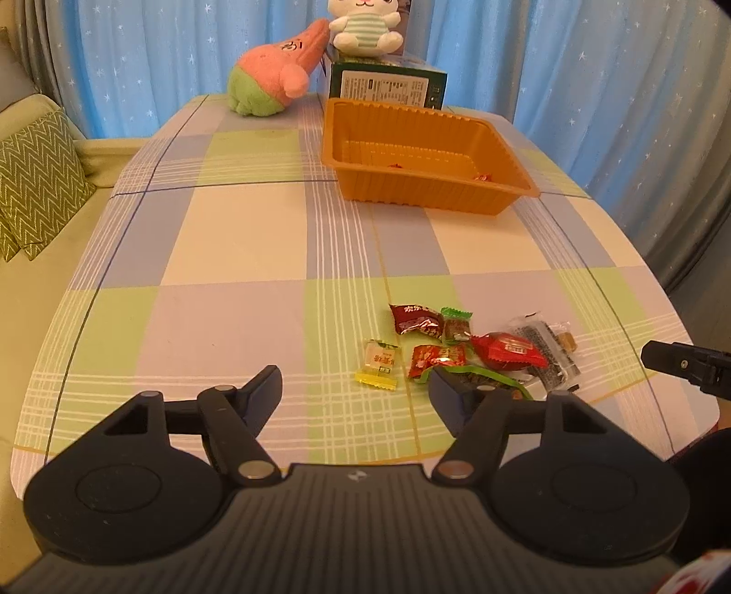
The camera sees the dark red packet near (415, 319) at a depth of 28.4 cm.
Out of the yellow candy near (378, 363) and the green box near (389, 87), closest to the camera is the yellow candy.
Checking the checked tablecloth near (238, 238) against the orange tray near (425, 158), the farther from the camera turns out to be the orange tray.
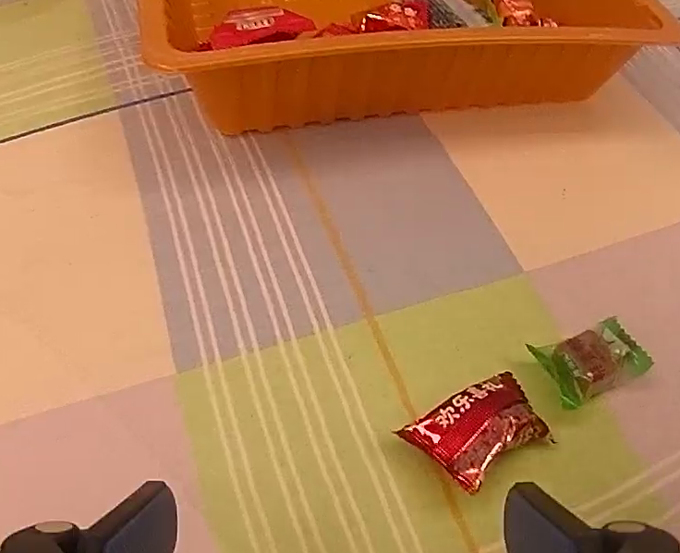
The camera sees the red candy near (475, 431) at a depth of 21.8 cm.
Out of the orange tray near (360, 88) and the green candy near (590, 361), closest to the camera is the green candy.
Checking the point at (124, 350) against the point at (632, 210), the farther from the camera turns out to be the point at (632, 210).
